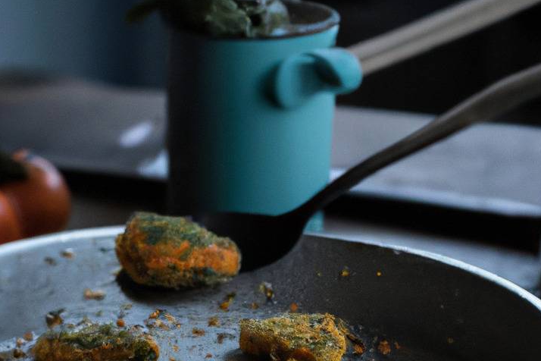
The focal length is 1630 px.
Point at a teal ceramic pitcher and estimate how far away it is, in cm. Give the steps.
Location: (254, 114)
Endpoints: (182, 212), (332, 10)
Size in pixels = √((332 - 182)² + (212 - 10)²) = 252 px
Real size ≈ 12.3 cm
Distance from the camera = focal length · real size / size in pixels = 1630 · 12.3 / 252 = 79.6 cm
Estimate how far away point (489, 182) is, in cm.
94.4
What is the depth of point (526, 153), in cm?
100.2
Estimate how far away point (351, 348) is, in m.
0.690
